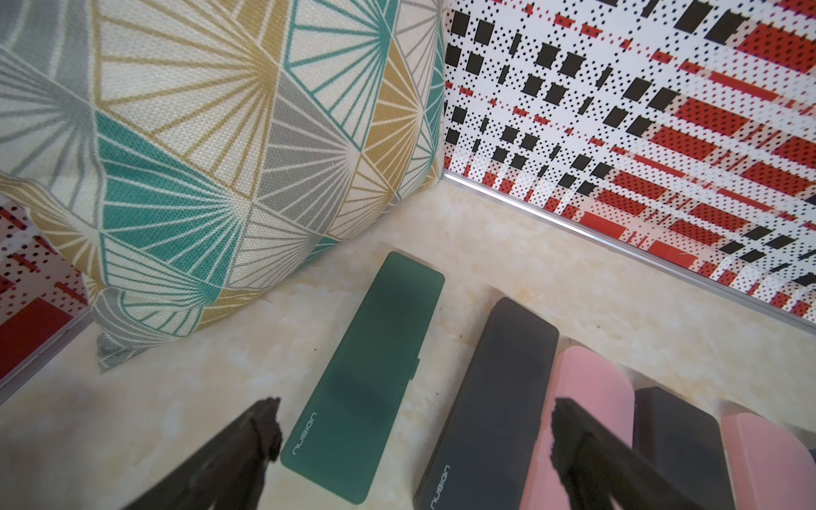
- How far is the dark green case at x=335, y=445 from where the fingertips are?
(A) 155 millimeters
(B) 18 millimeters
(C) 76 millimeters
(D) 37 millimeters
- A
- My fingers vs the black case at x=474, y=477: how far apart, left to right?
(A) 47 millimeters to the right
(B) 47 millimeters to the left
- A
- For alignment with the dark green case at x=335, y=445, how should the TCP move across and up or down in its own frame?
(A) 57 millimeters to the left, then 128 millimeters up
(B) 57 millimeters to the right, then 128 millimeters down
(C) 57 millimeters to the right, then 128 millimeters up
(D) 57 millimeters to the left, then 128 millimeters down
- D
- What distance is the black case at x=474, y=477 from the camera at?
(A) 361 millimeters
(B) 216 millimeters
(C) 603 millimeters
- B
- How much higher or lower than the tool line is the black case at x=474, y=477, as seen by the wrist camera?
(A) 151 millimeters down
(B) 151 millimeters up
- A
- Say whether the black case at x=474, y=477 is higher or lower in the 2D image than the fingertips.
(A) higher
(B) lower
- B
